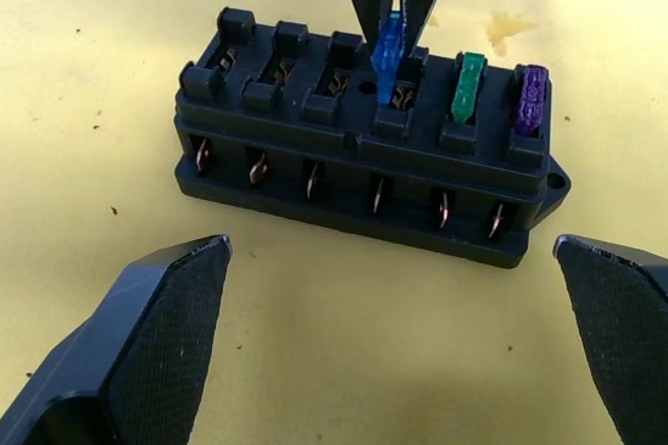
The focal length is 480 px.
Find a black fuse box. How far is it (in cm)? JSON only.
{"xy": [287, 132], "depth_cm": 11.6}
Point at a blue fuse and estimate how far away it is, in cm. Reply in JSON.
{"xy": [387, 56], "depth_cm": 11.5}
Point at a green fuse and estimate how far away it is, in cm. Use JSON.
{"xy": [465, 98], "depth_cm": 11.4}
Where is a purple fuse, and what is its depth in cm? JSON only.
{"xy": [535, 74], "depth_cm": 11.7}
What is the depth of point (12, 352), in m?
0.108
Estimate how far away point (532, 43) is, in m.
0.173
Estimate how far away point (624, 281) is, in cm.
7.8
